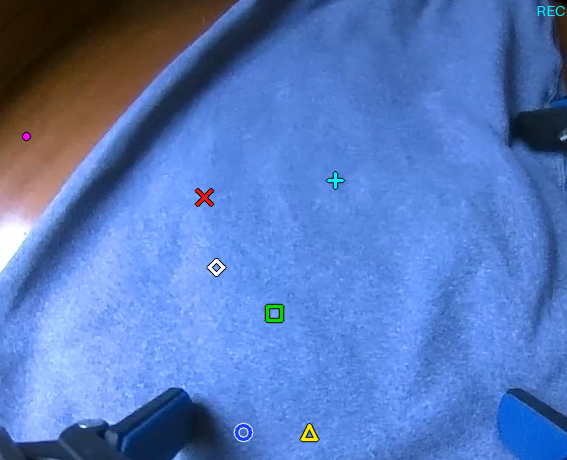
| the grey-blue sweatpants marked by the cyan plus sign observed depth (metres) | 0.185 |
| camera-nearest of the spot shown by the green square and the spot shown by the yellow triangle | spot shown by the yellow triangle |
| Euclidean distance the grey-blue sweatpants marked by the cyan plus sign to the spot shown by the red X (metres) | 0.051 |
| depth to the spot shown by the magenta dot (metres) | 0.236 |
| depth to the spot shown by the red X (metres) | 0.185 |
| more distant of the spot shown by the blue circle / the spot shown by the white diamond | spot shown by the white diamond |
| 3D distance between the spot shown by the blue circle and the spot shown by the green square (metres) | 0.041 |
